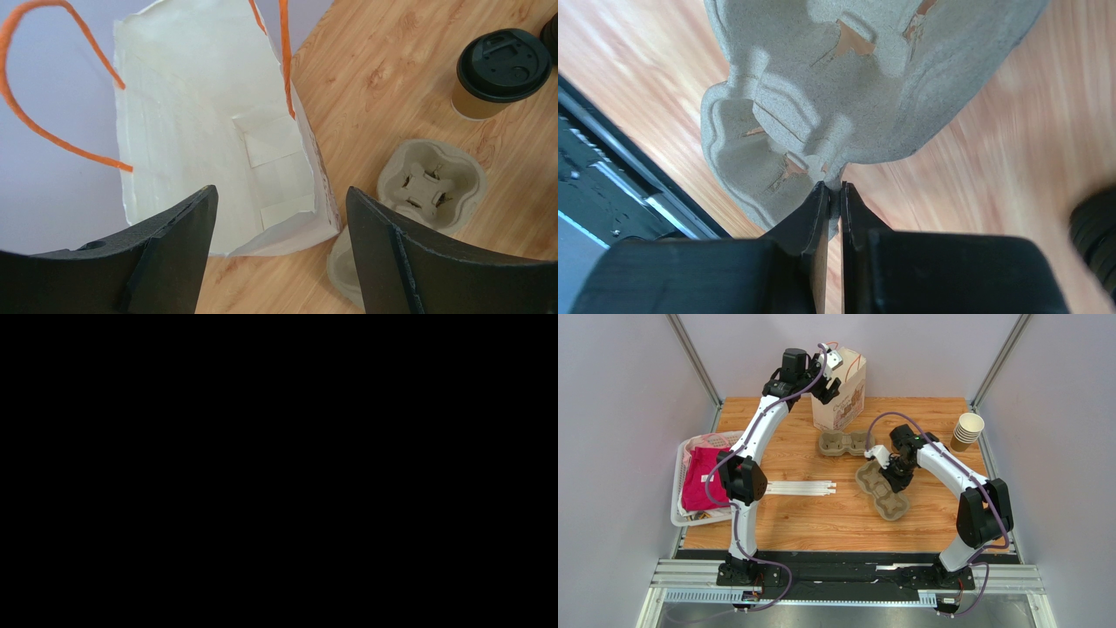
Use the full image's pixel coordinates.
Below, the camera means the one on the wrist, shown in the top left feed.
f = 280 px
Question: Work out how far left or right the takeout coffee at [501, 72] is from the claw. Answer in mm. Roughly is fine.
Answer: Right: 239 mm.

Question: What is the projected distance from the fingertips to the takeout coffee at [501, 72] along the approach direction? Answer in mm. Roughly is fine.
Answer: 192 mm.

